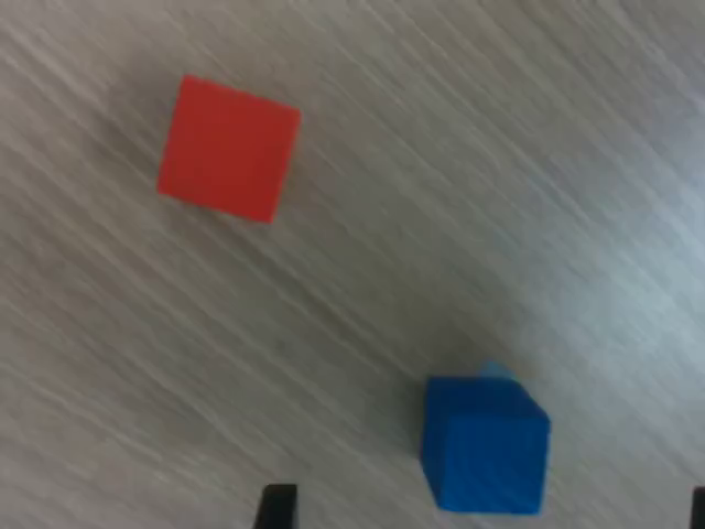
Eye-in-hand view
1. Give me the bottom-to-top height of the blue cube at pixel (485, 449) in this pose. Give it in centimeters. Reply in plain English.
It stands 2.7 centimeters high.
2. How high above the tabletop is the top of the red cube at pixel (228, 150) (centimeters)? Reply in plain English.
Its top is 2.7 centimeters up.
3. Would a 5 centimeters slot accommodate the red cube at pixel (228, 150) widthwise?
Yes
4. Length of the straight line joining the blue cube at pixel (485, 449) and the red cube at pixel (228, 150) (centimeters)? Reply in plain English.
Straight line: 9.0 centimeters.
